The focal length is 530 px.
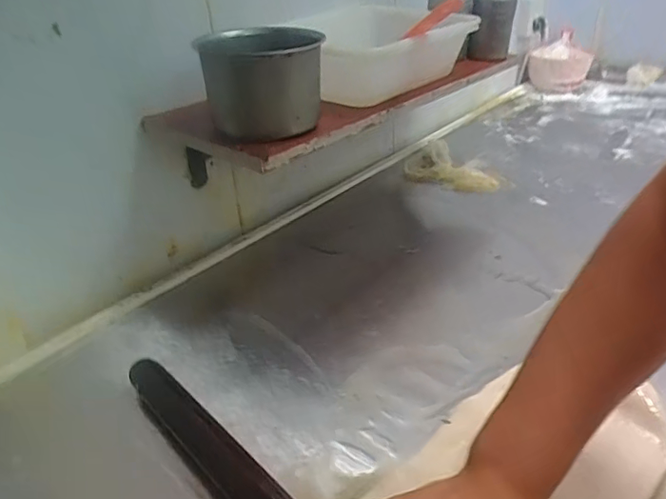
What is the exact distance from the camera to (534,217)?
2.666 ft

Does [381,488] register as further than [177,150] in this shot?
No

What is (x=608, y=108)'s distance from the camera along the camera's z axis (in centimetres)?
129.3

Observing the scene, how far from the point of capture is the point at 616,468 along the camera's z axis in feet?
1.398

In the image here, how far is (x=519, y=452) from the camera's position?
34.1 centimetres

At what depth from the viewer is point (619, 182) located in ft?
2.866

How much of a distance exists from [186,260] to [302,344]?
253 millimetres

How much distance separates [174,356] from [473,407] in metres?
0.308

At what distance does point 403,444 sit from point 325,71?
375mm

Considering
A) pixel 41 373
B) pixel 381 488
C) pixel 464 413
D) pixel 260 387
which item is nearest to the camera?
pixel 381 488

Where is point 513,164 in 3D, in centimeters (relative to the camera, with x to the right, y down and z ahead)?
(33.5, -15.8, 99.1)

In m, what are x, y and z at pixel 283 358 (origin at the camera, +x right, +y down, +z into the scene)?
(-0.052, 0.114, 0.559)

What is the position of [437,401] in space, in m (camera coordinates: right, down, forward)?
(0.097, 0.141, 0.496)

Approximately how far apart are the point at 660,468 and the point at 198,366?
42.2 cm

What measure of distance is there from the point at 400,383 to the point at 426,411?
0.140 ft

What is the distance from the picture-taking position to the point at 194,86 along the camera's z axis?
792 millimetres

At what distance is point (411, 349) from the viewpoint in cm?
56.2

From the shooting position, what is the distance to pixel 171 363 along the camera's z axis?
55.4cm

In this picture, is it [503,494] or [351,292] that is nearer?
[503,494]

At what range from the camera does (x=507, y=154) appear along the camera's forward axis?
3.440 ft

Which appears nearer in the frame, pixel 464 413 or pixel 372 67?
pixel 464 413

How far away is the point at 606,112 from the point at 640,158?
35.2cm

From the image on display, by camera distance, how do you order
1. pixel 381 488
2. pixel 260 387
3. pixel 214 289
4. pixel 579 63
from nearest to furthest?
pixel 381 488 < pixel 260 387 < pixel 214 289 < pixel 579 63
